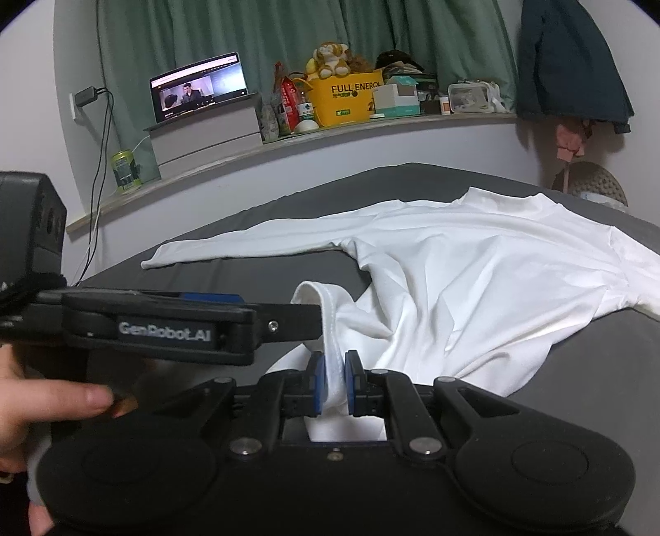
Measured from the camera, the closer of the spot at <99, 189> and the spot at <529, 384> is the spot at <529, 384>.
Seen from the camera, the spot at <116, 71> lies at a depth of 82cm.
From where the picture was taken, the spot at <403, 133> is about 92cm away.
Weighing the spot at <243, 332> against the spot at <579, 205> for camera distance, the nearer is the spot at <243, 332>.
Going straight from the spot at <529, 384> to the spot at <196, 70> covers 110cm.
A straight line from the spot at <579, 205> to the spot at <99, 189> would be 114cm long.
